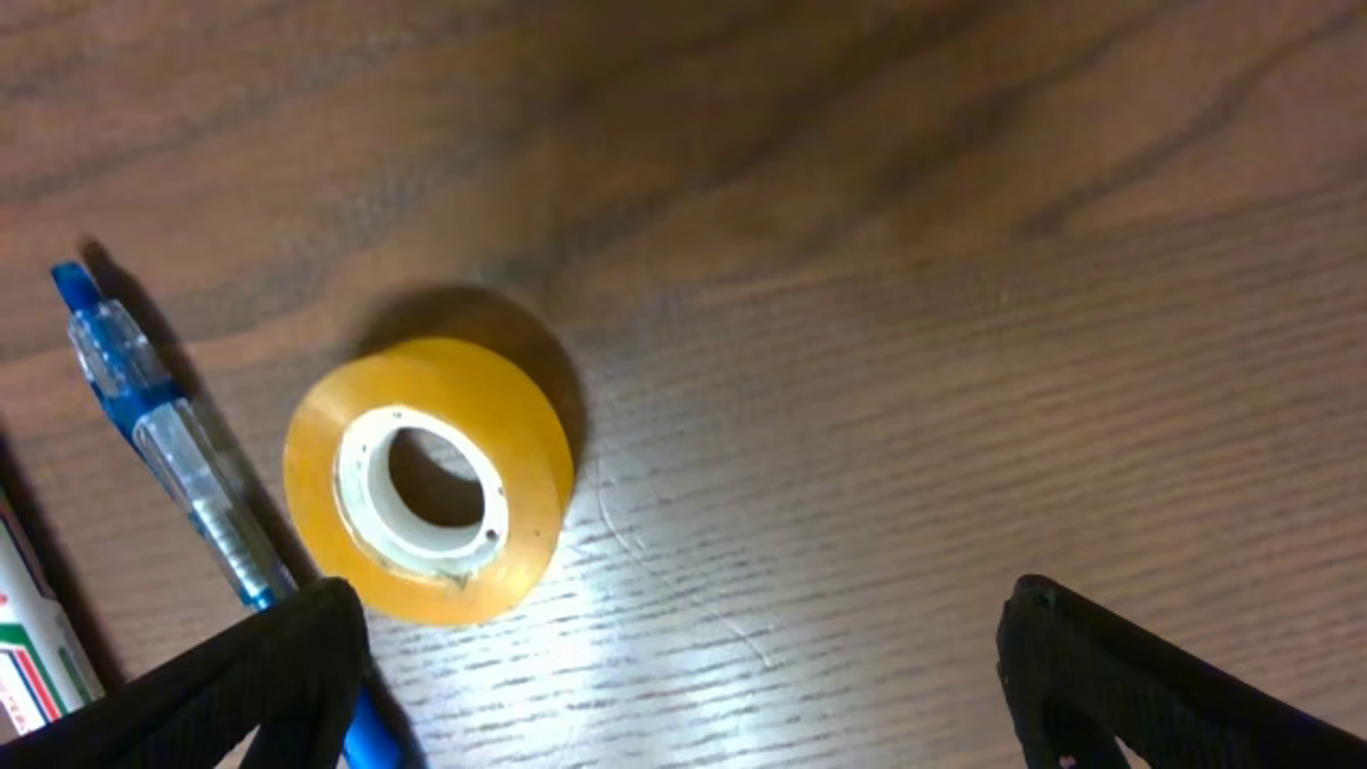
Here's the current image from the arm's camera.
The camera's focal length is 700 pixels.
**Scanning this image left to right, as in English, would you reach the blue pen located at (144, 402) before or after the centre?**
before

**Suppose the tape roll located at (443, 575) is to be moved into the blue pen located at (144, 402)'s column of the photo. Is the needed shift toward the left?**
yes

**Should a person facing the camera turn left to look at the tape roll located at (443, 575)?**
no

